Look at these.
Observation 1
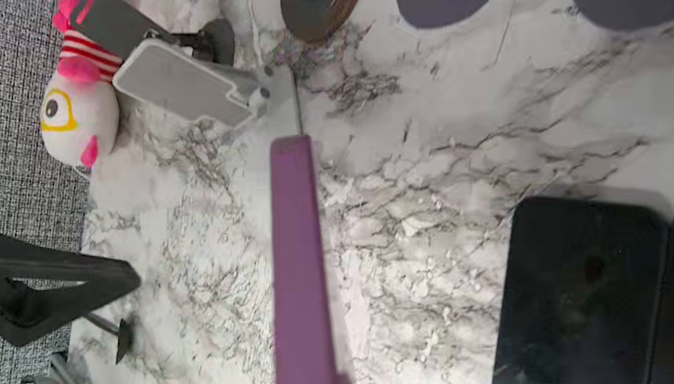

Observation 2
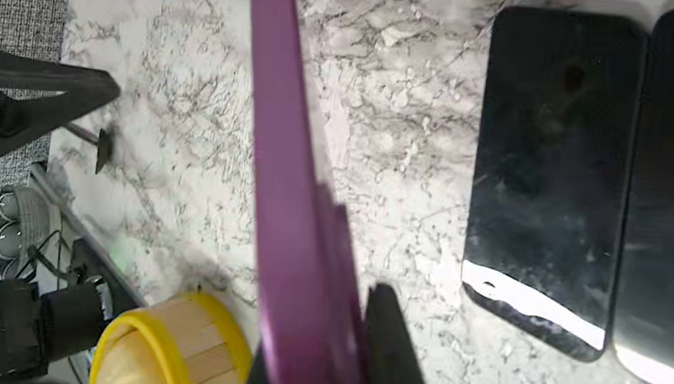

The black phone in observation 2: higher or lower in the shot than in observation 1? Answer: higher
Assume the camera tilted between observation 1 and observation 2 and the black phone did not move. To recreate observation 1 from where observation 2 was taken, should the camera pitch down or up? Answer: up
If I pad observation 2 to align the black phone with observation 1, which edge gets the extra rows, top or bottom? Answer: top
